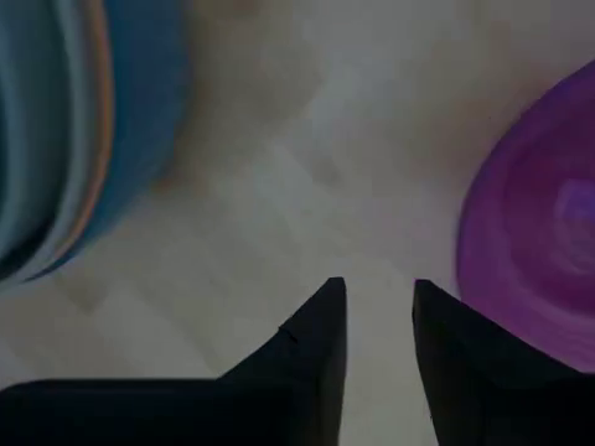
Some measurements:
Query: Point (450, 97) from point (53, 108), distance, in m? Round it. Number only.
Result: 0.12
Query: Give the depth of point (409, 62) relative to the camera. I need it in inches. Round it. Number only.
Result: 6
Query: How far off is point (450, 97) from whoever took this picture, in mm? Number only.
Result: 141
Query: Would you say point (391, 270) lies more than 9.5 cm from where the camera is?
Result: Yes
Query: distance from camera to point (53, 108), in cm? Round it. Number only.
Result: 10
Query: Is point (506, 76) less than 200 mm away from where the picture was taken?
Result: Yes
